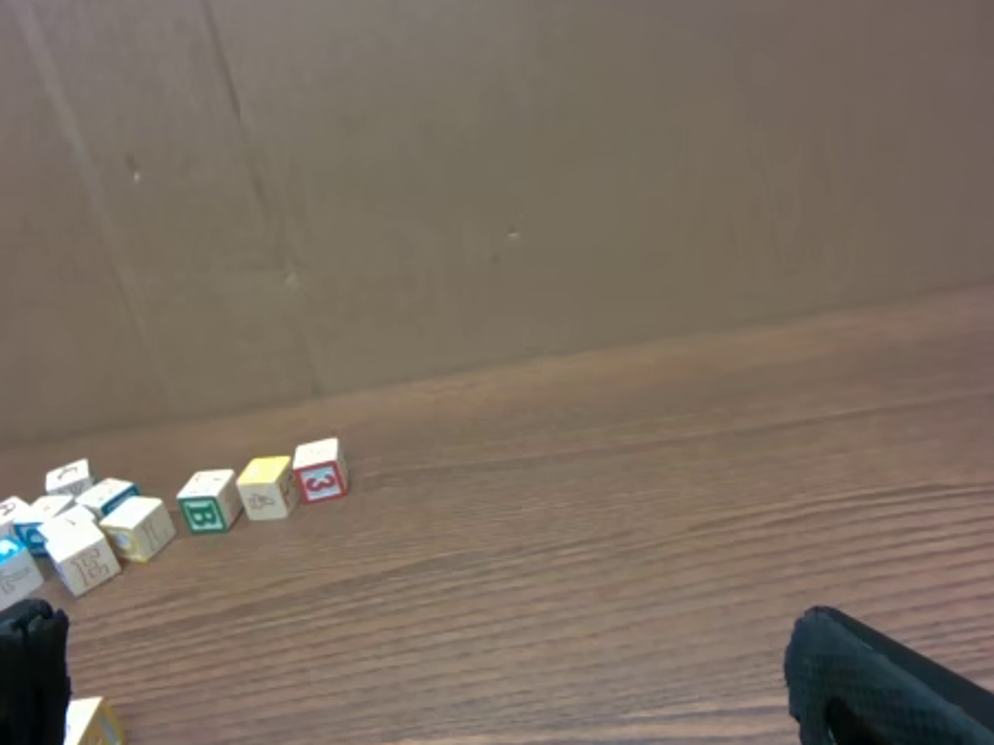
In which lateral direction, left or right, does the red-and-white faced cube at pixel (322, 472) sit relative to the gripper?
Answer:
left
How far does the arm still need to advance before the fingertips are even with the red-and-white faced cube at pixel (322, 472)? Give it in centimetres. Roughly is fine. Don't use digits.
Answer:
thirty-four centimetres
